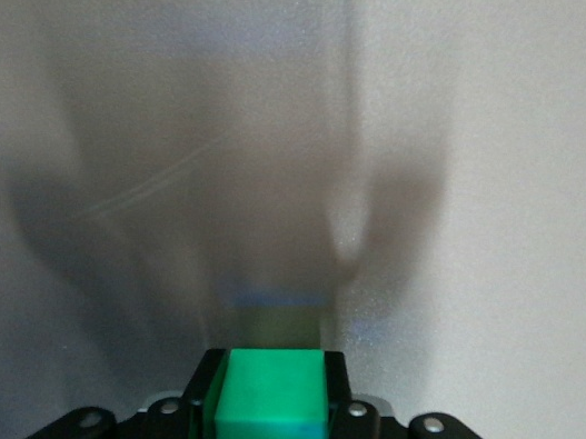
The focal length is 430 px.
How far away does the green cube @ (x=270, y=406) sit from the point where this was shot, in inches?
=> 5
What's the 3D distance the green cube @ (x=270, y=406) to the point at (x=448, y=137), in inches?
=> 4
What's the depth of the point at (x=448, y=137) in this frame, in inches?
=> 5
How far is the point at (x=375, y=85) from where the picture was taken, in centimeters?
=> 13
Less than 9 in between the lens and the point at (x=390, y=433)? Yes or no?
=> yes
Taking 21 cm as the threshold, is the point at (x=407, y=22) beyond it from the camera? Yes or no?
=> no
